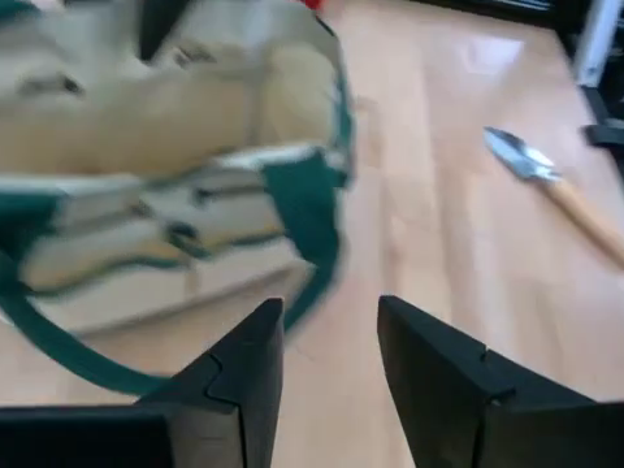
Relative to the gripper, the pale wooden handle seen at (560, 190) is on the right.
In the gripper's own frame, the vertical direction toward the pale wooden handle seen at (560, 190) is down.
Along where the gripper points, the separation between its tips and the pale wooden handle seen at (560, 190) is 27 centimetres.
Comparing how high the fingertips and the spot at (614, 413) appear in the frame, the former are higher.
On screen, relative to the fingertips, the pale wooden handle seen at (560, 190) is higher.
